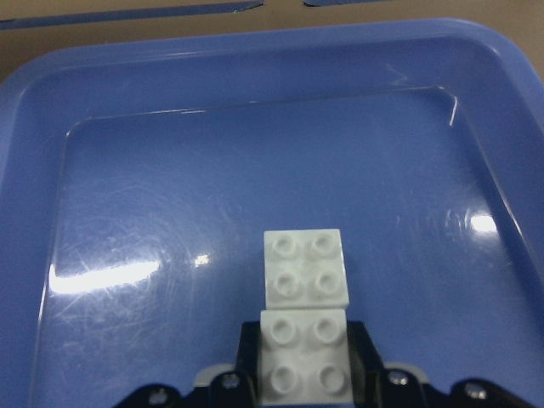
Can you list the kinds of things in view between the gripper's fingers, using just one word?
Brick
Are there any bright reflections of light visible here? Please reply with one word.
Yes
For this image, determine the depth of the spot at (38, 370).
about 157mm
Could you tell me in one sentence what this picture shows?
A black gripper at the bottom edge reaches toward white studded toy bricks over a shiny blue tray.
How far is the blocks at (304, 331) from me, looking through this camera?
about 144mm
